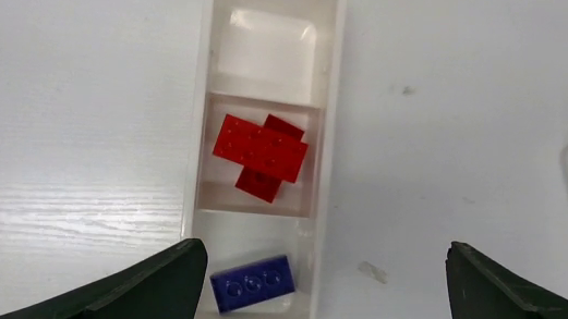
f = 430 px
Vertical direction in the photo, the red lego at (266, 150) to the white tray at (272, 36): up.
Looking at the red lego at (266, 150), you'd find the gripper off to the right in this shot.
In the image, the sideways direction toward the white tray at (272, 36) for the gripper is left.
